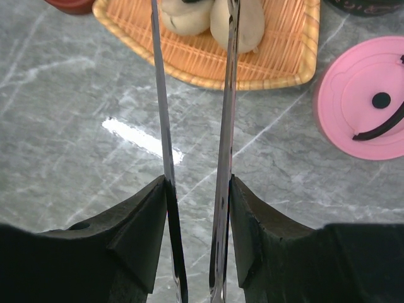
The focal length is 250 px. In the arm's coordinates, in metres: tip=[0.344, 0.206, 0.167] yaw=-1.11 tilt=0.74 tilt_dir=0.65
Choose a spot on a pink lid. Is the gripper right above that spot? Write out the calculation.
Pink lid: at (366, 98)
Going straight down, the gripper lands at: (226, 146)
Error right in the image ≈ 0.143 m
Error up in the image ≈ 0.055 m
Image right, in the arm's axes = (cos(yaw), sin(yaw)) = (cos(-1.11), sin(-1.11)) = (0.445, -0.896)
Image up, in the arm's axes = (-sin(yaw), cos(yaw)) = (0.896, 0.445)
Move = error right × image right + error up × image up = 0.143 × (0.445, -0.896) + 0.055 × (0.896, 0.445) = (0.113, -0.104) m
New position = tip + move = (0.344, 0.206) + (0.113, -0.104) = (0.457, 0.102) m
Length of the move = √(0.113² + (-0.104)²) = 0.154 m
Lined up (within 0.02 m)? 0.154 ≥ 0.02, so no
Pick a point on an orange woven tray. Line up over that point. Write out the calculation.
Orange woven tray: at (278, 60)
Going straight down, the gripper lands at: (226, 146)
Error right in the image ≈ 0.054 m
Error up in the image ≈ 0.093 m
Image right, in the arm's axes = (cos(yaw), sin(yaw)) = (cos(-1.11), sin(-1.11)) = (0.445, -0.896)
Image up, in the arm's axes = (-sin(yaw), cos(yaw)) = (0.896, 0.445)
Move = error right × image right + error up × image up = 0.054 × (0.445, -0.896) + 0.093 × (0.896, 0.445) = (0.107, -0.007) m
New position = tip + move = (0.344, 0.206) + (0.107, -0.007) = (0.451, 0.199) m
Length of the move = √(0.107² + (-0.007)²) = 0.107 m
Lined up already (within 0.02 m)? 0.107 ≥ 0.02, so no
